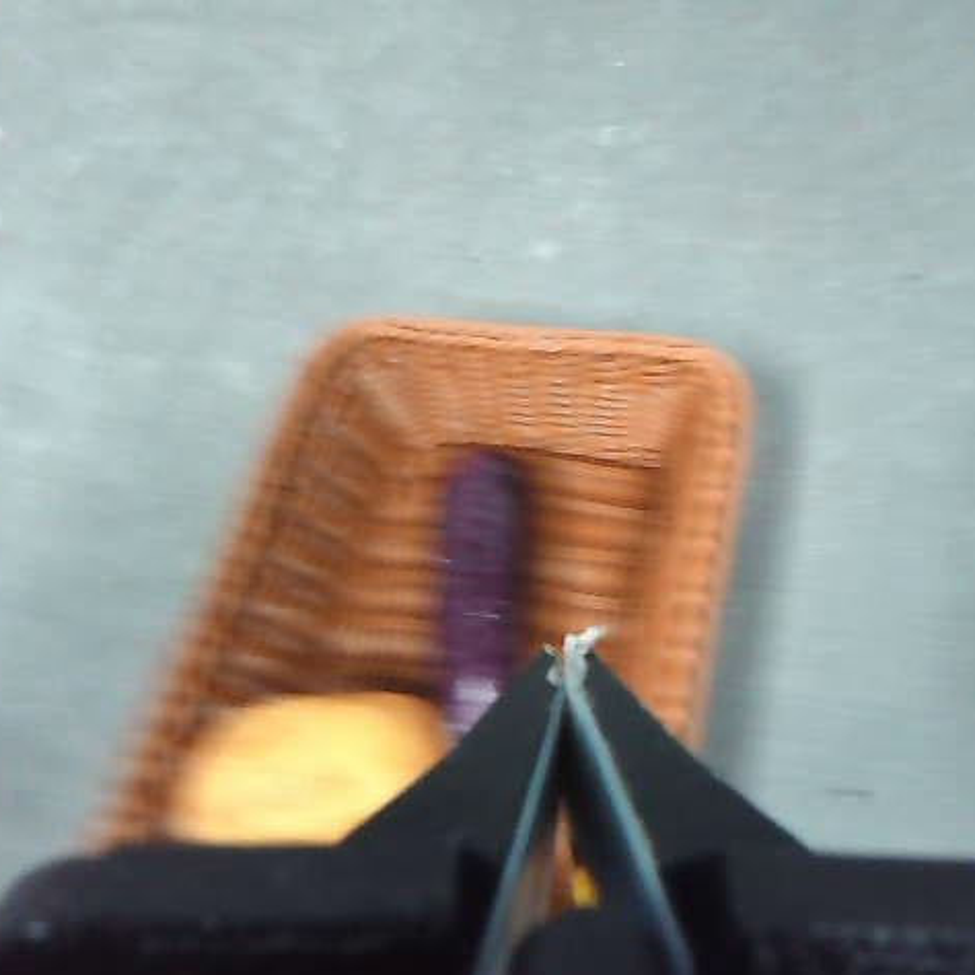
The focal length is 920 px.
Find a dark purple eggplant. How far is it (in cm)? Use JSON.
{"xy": [486, 488], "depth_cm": 37.5}
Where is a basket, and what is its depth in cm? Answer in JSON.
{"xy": [624, 422], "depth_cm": 40.0}
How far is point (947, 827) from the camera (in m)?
0.341
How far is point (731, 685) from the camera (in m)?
0.376
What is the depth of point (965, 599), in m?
0.376
